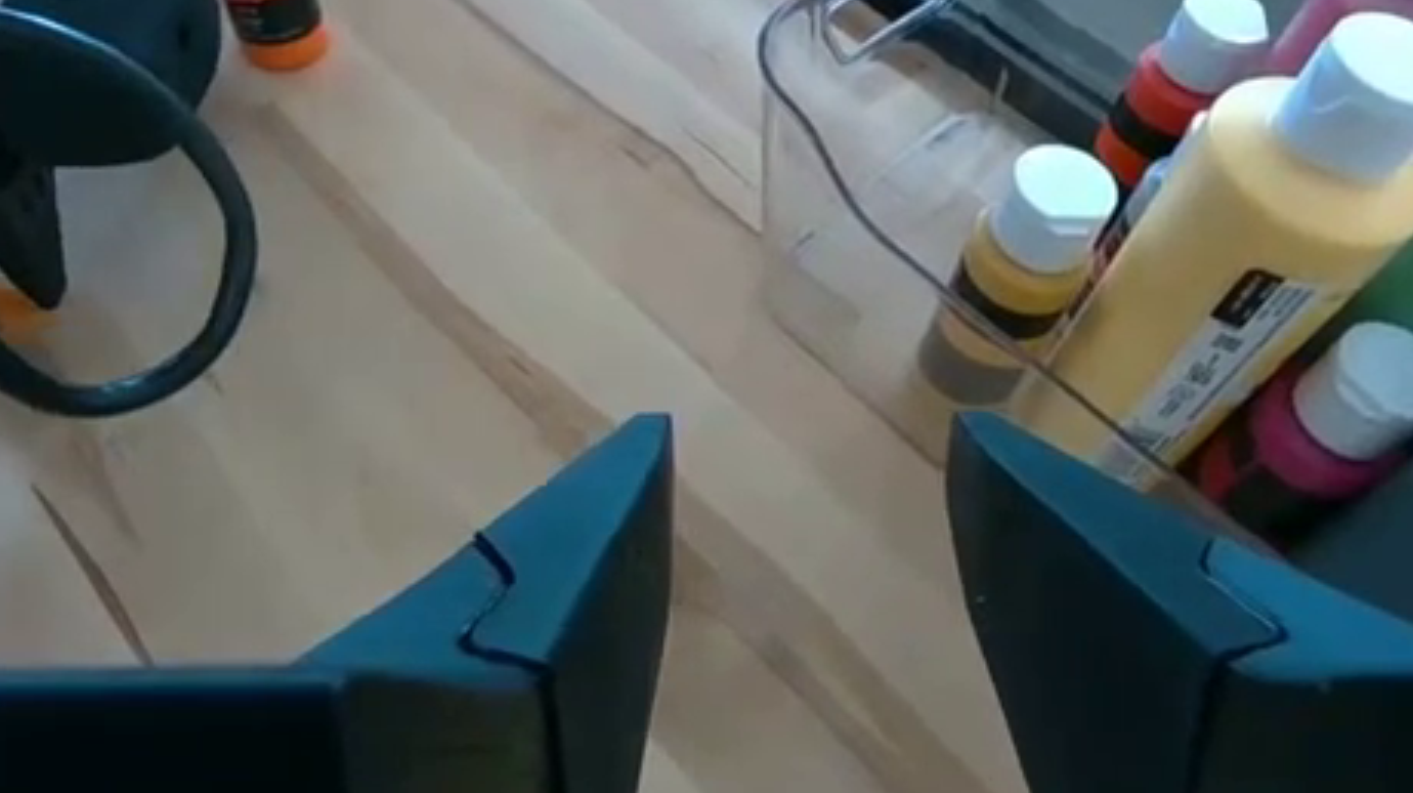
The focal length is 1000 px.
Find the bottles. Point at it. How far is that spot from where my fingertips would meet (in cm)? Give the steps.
Where the fingertips would meet: pixel (834, 461), depth ≈ 10.9 cm
Bottles: pixel (1282, 210), depth ≈ 20.7 cm
Forward = object depth - fingertip depth = 20.7 - 10.9 = 9.8 cm
Right of the fingertips ≈ 10.3 cm
Down from the fingertips ≈ -3.5 cm
Distance = sqrt(forward^2 + right^2 + down^2) = sqrt(9.8^2 + 10.3^2 + (-3.5)^2) = 14.6 cm
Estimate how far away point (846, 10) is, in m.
0.446
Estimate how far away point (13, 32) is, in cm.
23.4
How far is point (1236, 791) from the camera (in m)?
0.061
